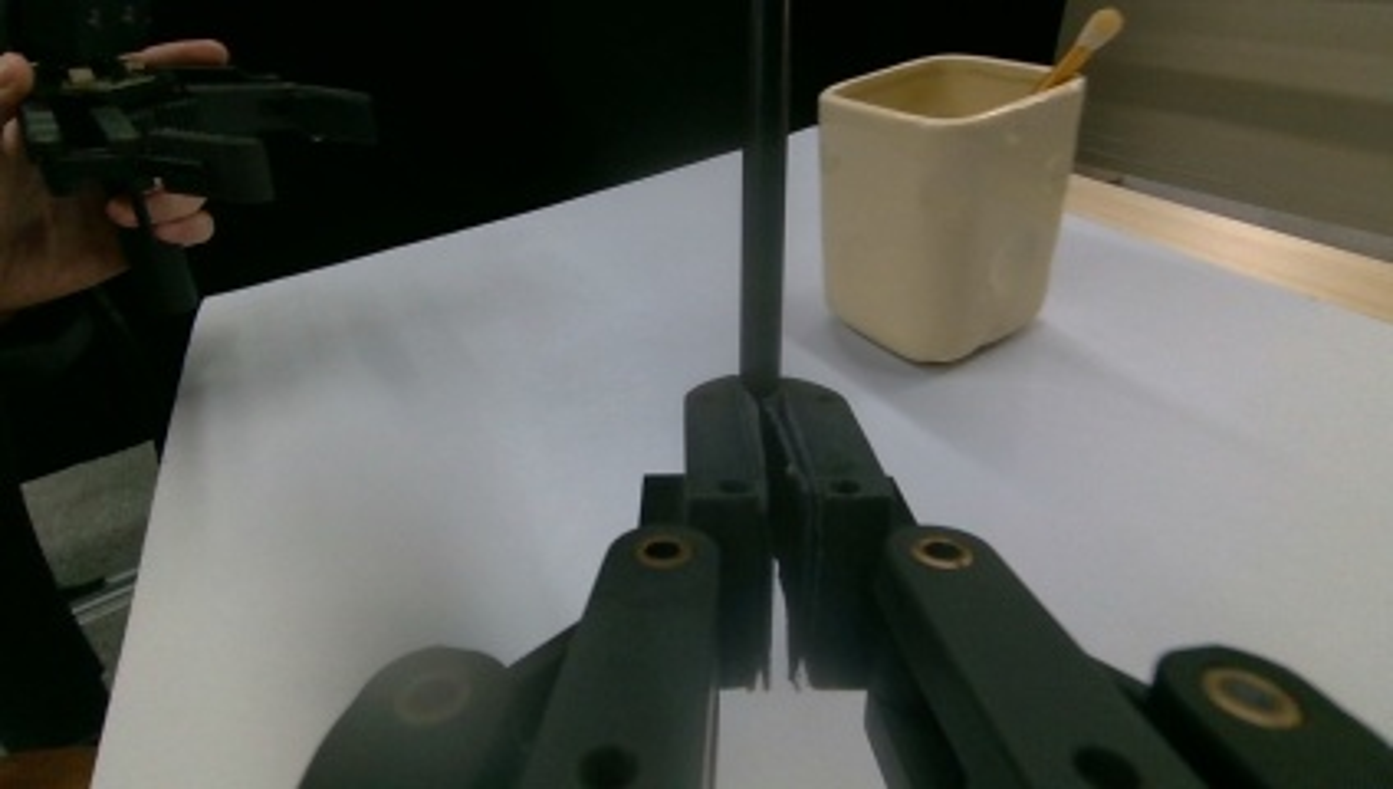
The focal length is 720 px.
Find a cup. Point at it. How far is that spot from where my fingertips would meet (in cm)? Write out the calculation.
Where the fingertips would meet: pixel (752, 435), depth ~ 11.2 cm
Cup: pixel (944, 139), depth ~ 25.2 cm
Ahead = object depth - fingertip depth = 25.2 - 11.2 = 14.0 cm
Right of the fingertips ~ 7.9 cm
Down from the fingertips ~ -9.6 cm
Distance = sqrt(ahead**2 + right**2 + down**2) = sqrt(14.0**2 + 7.9**2 + (-9.6)**2) = 18.7 cm
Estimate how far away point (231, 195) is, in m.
0.269
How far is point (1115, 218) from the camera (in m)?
0.450
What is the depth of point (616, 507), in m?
0.271
